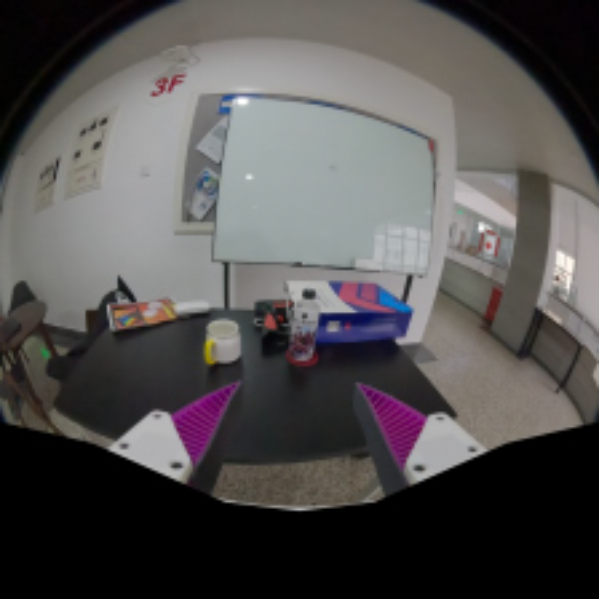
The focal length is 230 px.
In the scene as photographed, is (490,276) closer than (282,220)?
No

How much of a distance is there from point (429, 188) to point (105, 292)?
8.101 ft

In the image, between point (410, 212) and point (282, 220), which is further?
point (410, 212)

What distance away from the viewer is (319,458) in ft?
1.166

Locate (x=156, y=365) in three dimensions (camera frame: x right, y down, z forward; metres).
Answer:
(-0.368, 0.170, 0.500)

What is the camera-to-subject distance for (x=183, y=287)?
1531mm

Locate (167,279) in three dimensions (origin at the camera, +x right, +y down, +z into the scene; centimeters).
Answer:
(-95.5, -13.9, 148.8)

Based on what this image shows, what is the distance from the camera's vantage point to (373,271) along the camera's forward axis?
1.202 m

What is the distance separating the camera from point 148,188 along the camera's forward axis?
1.208m

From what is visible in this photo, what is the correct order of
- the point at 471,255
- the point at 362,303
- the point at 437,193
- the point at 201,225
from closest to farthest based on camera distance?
the point at 362,303 → the point at 201,225 → the point at 437,193 → the point at 471,255

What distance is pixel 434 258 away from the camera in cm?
176.7

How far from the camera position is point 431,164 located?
1096mm

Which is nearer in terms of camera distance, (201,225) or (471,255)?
(201,225)

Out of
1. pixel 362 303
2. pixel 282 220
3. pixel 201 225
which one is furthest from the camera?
pixel 201 225

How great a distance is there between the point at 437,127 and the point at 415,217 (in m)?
1.093

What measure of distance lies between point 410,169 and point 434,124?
2.873ft

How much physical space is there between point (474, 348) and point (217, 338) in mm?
2964

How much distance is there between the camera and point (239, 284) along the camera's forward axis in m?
1.560

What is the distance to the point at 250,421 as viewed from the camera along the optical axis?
0.407 meters

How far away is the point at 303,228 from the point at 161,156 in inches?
44.70

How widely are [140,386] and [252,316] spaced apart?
47.1 centimetres

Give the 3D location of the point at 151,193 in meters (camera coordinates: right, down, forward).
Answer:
(-1.013, -0.714, 1.229)

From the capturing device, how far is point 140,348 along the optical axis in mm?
539
